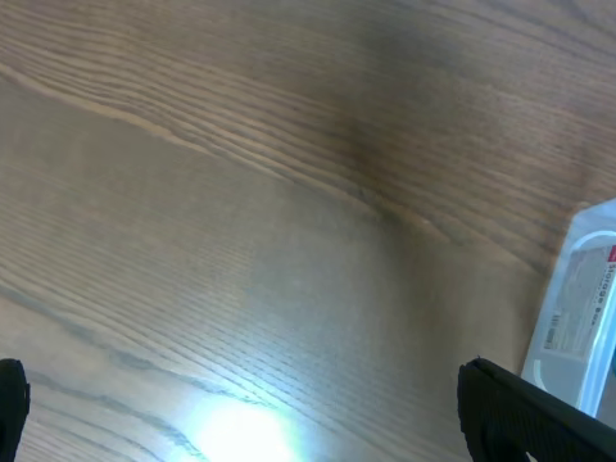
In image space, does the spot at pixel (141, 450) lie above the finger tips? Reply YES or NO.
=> NO.
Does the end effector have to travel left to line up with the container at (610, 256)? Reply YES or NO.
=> NO
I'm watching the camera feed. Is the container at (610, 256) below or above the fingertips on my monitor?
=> The container at (610, 256) appears above the fingertips in the photo.
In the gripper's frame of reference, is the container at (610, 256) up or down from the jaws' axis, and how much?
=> It's 2.8in down.
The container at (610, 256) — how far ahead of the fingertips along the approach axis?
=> 7.2in or so.
